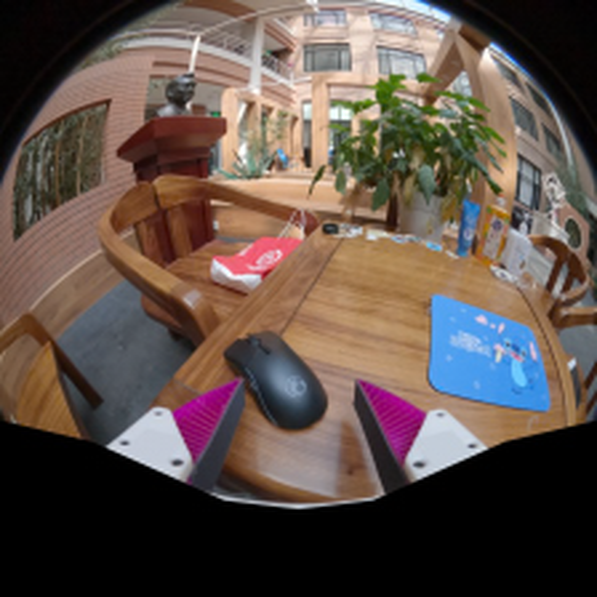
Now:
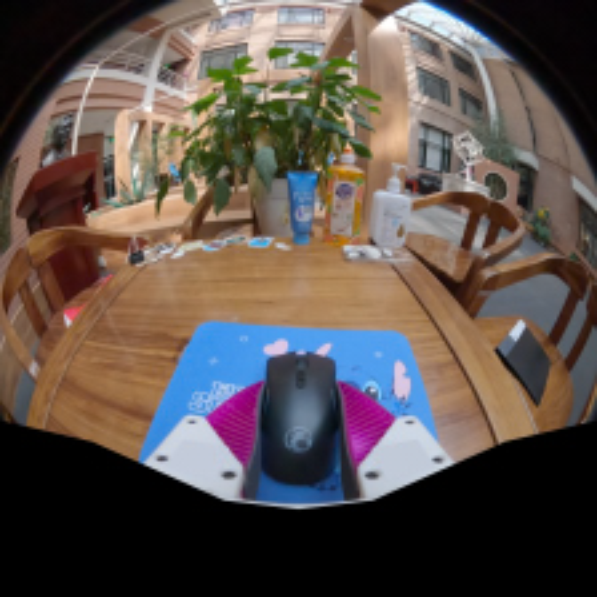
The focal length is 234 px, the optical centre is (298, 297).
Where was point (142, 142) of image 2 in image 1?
[251, 122]
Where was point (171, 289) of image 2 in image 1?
[389, 264]
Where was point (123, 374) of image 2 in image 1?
[386, 317]
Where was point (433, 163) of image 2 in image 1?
[525, 198]
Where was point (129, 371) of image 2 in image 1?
[390, 316]
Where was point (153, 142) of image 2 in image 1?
[262, 124]
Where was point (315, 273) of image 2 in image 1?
[481, 280]
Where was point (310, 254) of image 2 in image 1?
[472, 265]
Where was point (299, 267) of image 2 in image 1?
[470, 273]
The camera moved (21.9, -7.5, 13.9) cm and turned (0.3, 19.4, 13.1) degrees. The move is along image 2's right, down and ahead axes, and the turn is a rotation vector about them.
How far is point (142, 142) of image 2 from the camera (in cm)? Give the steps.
Same point in image 1: (251, 122)
Lens distortion: too large to triangulate
Depth ≈ 373.9 cm
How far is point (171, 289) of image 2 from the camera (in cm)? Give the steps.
Same point in image 1: (389, 264)
Lens distortion: too large to triangulate
Depth ≈ 35.0 cm
